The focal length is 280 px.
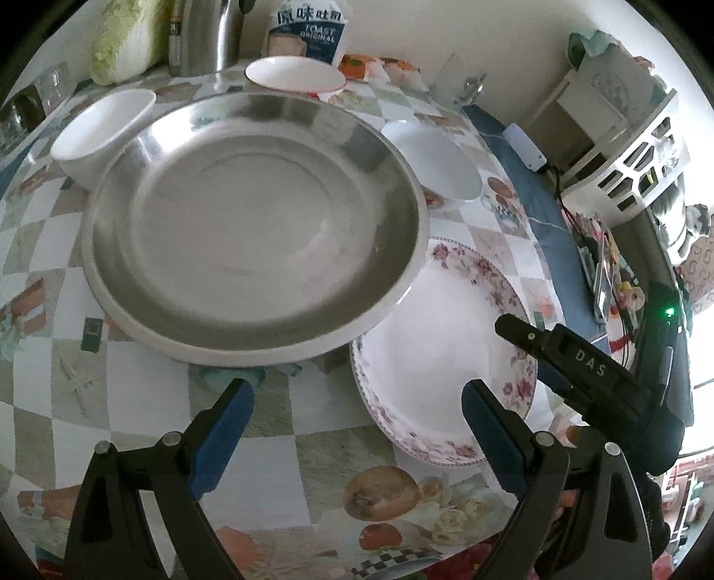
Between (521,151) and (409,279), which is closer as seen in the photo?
(409,279)

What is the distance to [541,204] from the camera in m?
0.40

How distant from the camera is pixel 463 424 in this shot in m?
0.19

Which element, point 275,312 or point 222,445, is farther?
point 275,312

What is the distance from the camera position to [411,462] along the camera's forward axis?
172 millimetres

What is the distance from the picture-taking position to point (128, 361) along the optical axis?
134 mm

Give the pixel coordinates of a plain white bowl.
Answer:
(101, 133)

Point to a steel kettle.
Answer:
(209, 40)

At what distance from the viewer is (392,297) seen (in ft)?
0.47

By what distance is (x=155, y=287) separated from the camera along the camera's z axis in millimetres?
131

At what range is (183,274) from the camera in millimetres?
143

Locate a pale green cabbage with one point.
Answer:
(125, 40)

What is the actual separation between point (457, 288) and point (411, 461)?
152mm

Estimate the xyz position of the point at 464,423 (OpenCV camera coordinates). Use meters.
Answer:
(0.086, 0.093, 0.192)

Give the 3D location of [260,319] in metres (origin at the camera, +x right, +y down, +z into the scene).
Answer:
(-0.055, 0.008, 0.152)

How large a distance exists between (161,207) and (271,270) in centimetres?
10.0

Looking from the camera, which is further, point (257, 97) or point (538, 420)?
point (538, 420)

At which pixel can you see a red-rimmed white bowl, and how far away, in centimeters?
[294,75], 23.9 centimeters

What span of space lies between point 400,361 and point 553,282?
28.8 centimetres

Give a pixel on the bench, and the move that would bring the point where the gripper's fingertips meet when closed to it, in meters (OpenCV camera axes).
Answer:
[147, 393], offset (-0.135, 0.022, 0.003)

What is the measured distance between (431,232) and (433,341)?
0.378 ft

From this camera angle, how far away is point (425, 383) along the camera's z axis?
0.643 feet

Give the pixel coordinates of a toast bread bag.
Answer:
(309, 31)
